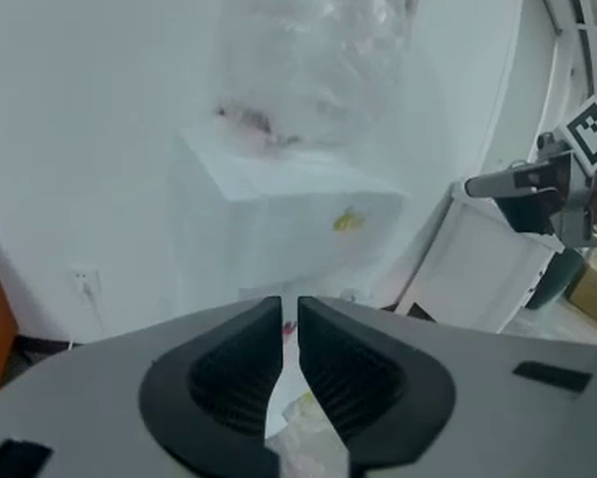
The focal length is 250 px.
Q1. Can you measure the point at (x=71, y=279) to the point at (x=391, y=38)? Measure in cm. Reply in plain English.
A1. A string stretched from the point at (x=71, y=279) to the point at (x=391, y=38) would measure 83.1 centimetres.

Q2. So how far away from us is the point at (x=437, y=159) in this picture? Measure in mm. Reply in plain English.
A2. Seen from the camera, the point at (x=437, y=159) lies at a depth of 809 millimetres.

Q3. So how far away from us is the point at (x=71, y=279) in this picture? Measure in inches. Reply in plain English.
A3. The point at (x=71, y=279) is at a depth of 20.0 inches.

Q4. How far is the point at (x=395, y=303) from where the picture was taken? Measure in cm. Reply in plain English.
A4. The camera sees the point at (x=395, y=303) at a depth of 126.7 centimetres.

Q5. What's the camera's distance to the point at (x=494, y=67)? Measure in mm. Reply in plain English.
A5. Measured from the camera, the point at (x=494, y=67) is 699 millimetres away.

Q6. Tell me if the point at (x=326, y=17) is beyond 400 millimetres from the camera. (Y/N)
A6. N

